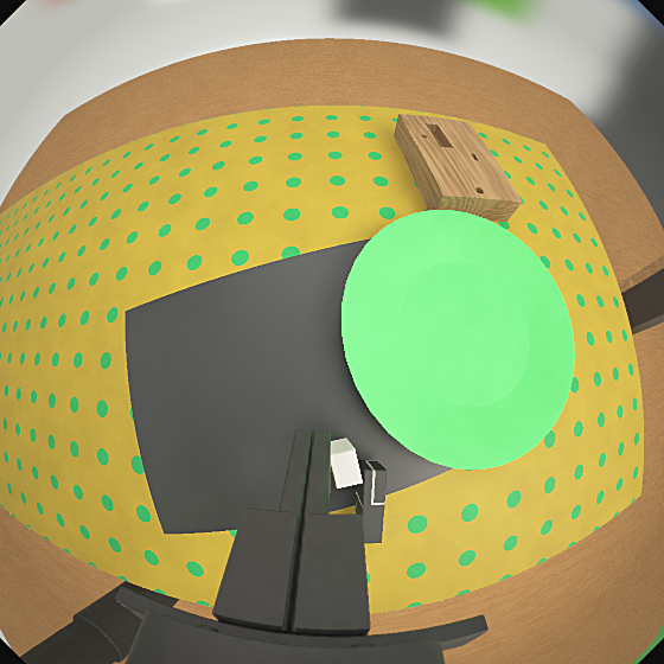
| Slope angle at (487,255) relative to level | 20° |
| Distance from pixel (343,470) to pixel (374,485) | 41 millimetres |
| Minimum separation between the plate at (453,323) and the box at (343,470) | 26 millimetres |
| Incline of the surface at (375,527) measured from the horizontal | 1° |
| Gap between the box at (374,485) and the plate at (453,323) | 22 millimetres |
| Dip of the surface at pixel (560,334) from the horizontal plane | 24° |
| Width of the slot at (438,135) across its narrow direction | 19 millimetres |
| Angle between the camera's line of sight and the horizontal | 74° |
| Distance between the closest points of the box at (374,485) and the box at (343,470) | 5 millimetres |
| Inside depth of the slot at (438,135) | 15 millimetres |
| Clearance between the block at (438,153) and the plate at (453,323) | 6 millimetres |
